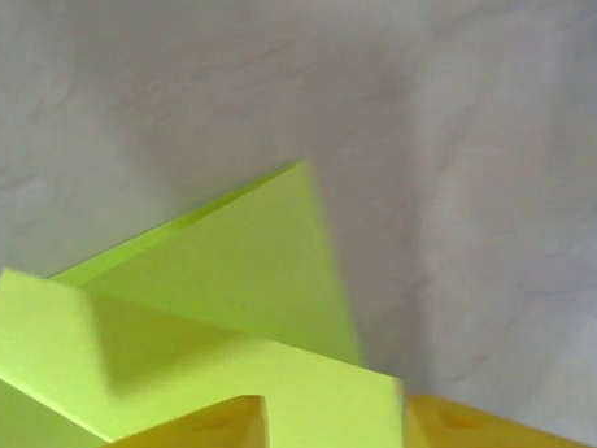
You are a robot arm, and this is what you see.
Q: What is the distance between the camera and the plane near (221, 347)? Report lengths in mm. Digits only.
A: 111
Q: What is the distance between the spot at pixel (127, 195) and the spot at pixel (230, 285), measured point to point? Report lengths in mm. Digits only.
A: 31
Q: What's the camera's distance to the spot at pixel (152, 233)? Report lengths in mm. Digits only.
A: 106
